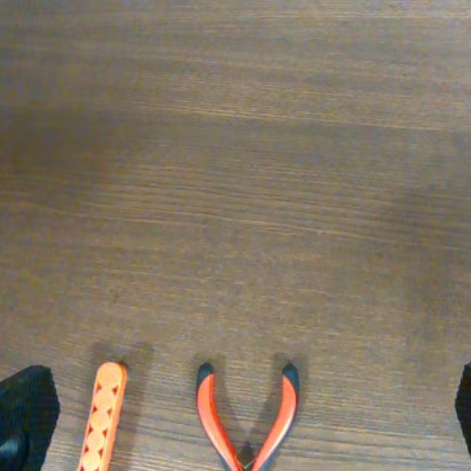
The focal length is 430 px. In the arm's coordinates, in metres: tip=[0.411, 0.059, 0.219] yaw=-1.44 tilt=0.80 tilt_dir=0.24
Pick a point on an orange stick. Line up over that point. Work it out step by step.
Orange stick: at (111, 373)
Spot straight below the gripper: (293, 384)
Gap right in the image ≈ -0.128 m
Gap up in the image ≈ 0.006 m
Image right, in the arm's axes = (cos(yaw), sin(yaw)) = (cos(-1.44), sin(-1.44)) = (0.130, -0.991)
Image up, in the arm's axes = (-sin(yaw), cos(yaw)) = (0.991, 0.130)
Move = gap right × image right + gap up × image up = -0.128 × (0.130, -0.991) + 0.006 × (0.991, 0.130) = (-0.011, 0.128) m
New position = tip + move = (0.411, 0.059) + (-0.011, 0.128) = (0.400, 0.187) m
Distance to move = √((-0.011)² + 0.128²) = 0.128 m
Lined up already (within 0.02 m)? 0.128 ≥ 0.02, so no
